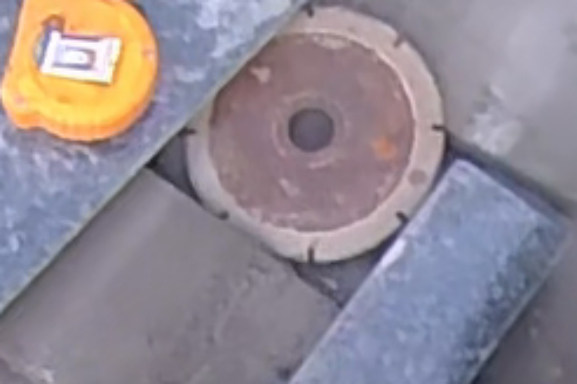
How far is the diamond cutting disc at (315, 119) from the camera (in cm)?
55.5
